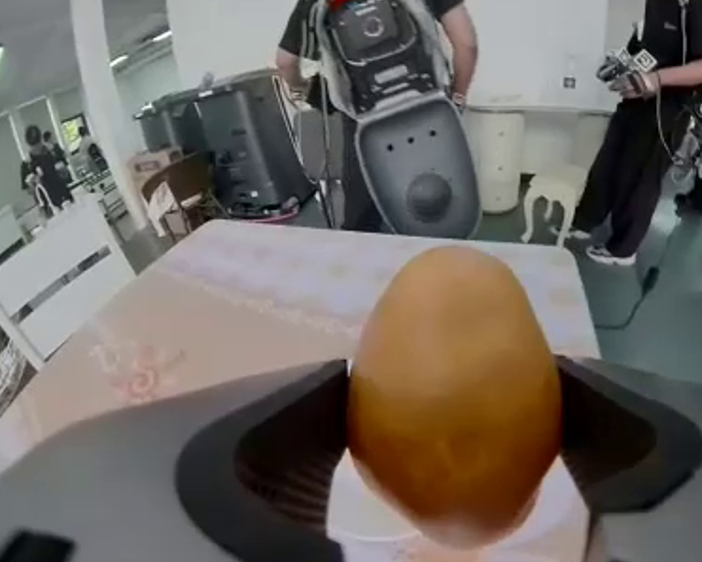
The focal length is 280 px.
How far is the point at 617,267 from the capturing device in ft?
3.608

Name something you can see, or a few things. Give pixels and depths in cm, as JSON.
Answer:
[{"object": "grey pod-shaped pack", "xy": [386, 53], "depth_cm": 64.0}]

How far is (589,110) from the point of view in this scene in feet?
3.507

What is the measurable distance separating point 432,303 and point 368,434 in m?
0.037

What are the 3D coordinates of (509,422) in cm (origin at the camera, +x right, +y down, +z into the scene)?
(3.3, 3.4, 5.7)

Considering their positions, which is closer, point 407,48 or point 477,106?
point 407,48

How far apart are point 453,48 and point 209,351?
3.234 ft

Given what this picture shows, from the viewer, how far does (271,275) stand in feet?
1.422

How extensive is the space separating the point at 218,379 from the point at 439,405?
310 mm

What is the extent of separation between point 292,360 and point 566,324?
11.28 inches

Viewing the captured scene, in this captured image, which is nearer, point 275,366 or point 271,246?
point 275,366

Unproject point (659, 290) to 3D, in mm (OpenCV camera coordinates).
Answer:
(1512, 138, 911)

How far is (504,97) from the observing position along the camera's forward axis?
1402 millimetres

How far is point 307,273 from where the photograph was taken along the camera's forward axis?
419mm

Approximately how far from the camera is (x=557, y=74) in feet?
4.317

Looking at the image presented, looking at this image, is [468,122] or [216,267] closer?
[216,267]

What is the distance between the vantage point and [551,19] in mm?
1106

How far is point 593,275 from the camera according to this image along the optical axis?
3.721ft
